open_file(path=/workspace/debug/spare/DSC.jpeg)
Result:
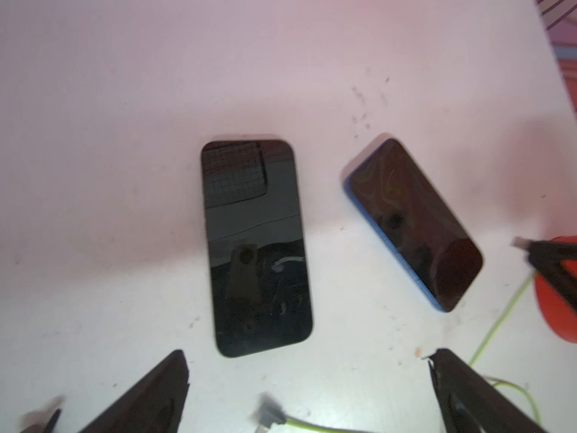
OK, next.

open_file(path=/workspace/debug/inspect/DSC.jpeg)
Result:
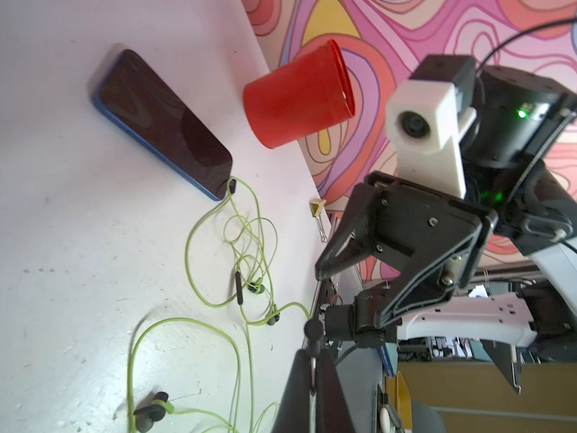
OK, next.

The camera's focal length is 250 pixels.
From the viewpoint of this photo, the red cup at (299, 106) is 14.7 inches away.
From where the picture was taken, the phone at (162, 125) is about 9.8 inches away.
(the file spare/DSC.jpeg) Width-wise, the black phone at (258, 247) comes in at 2.8 inches.
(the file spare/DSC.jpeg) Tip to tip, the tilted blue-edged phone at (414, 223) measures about 5.9 inches.
